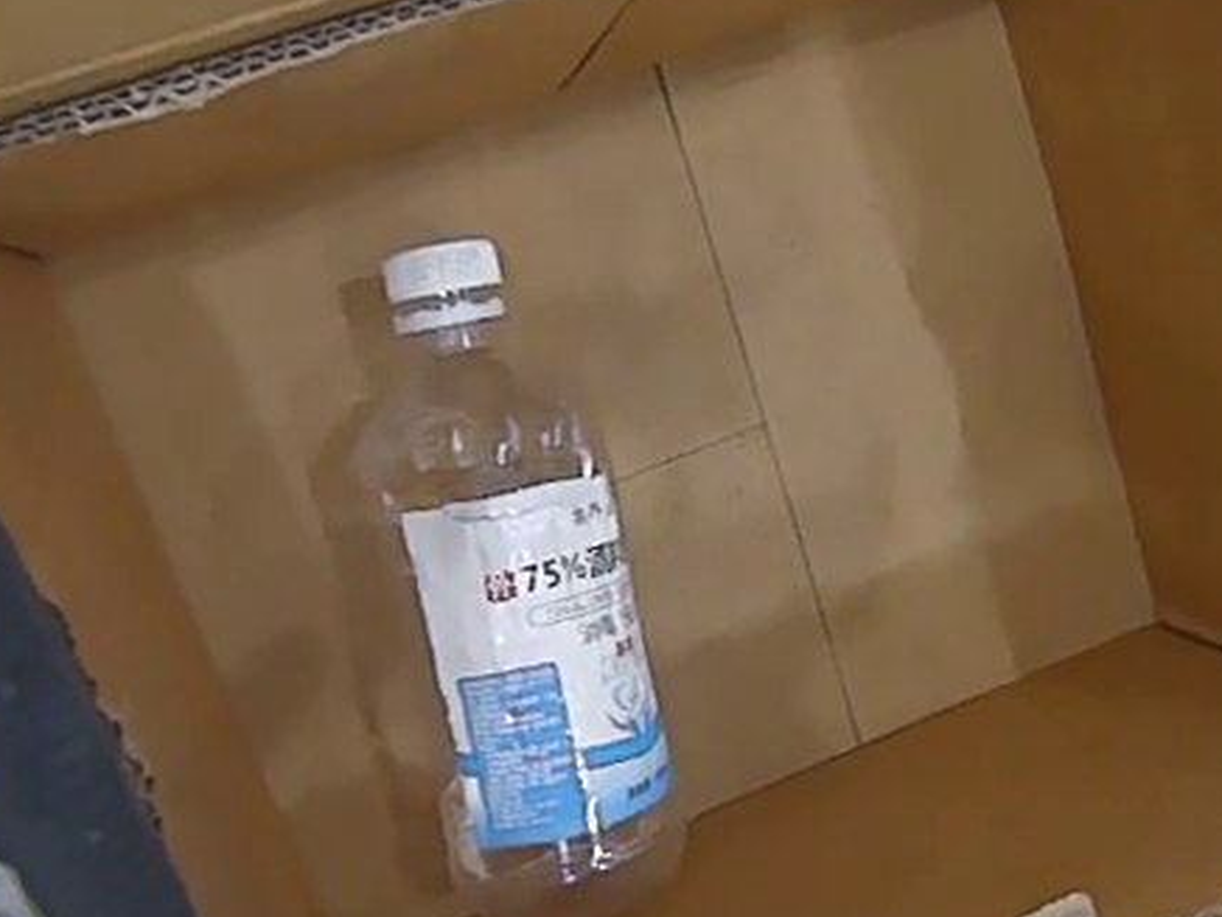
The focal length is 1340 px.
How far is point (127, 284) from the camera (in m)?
0.357
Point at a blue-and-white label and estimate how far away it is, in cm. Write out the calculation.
Pixel: (525, 579)
Edges: (504, 498), (580, 835)
Size in pixels = √((580 − 504)² + (835 − 498)²) = 345 px
Real size ≈ 9.0 cm
Depth = focal length × real size / size in pixels = 1340 × 9.0 / 345 = 35.0 cm
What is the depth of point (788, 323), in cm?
41.5
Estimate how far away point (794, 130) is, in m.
0.407
